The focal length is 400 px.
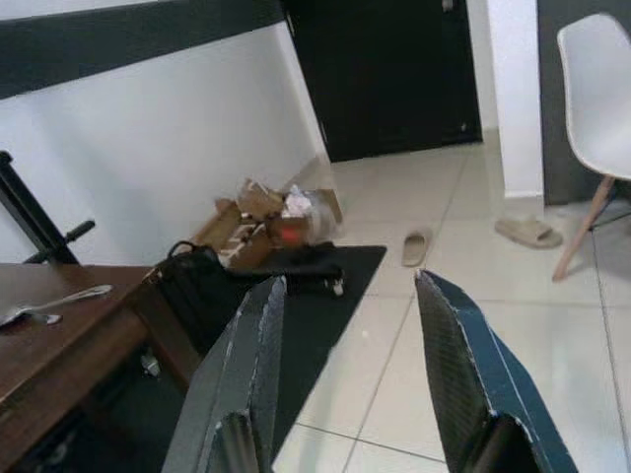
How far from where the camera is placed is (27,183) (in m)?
1.18

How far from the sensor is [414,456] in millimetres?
815

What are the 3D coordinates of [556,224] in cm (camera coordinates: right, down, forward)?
(78.3, -4.0, 127.9)

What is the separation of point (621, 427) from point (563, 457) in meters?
0.92

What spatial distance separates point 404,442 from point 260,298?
890 mm

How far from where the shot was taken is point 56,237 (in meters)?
1.09

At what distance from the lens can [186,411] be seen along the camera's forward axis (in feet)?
0.23

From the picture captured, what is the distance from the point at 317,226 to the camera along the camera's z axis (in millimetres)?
1614

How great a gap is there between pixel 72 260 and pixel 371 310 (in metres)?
0.89

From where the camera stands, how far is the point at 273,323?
0.309 feet

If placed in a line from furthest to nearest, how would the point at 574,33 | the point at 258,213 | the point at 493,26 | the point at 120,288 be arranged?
the point at 258,213 > the point at 493,26 > the point at 574,33 > the point at 120,288

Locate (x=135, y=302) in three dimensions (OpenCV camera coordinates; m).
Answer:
(-0.221, 0.080, 0.479)

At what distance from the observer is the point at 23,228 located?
1.06 m

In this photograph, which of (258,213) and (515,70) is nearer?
(515,70)

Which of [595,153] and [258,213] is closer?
[595,153]

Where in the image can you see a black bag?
[198, 281]

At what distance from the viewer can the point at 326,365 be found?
3.615ft

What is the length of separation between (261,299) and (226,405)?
2.9 cm
